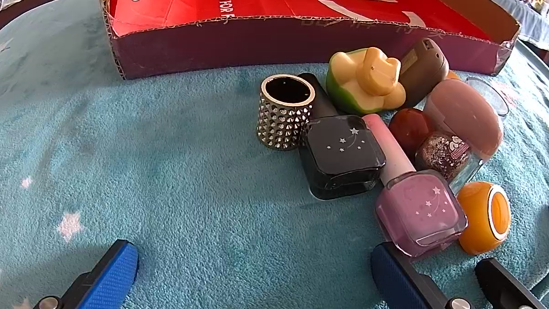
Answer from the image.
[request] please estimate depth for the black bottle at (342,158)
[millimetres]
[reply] Roughly 116 millimetres.
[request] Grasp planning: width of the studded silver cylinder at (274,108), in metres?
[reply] Around 0.024 metres across.
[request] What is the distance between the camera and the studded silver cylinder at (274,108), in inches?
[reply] Its depth is about 4.9 inches.
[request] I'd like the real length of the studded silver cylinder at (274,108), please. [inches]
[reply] Probably 1.5 inches.
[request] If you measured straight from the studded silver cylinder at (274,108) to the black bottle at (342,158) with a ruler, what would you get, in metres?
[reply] I get 0.038 metres.
